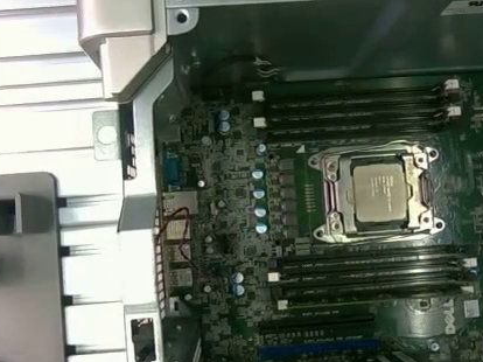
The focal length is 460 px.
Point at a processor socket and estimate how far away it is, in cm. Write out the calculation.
Pixel: (377, 187)
Endpoints: (325, 196), (431, 188)
Size in pixels = sqrt((431 - 325)^2 + (196 - 188)^2) = 106 px
Physical size: about 8.3 cm
Depth = focal length * physical size / size in pixels = 460 * 8.3 / 106 = 36.0 cm
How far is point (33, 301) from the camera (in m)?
0.36
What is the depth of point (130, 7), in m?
0.21
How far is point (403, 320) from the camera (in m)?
0.36
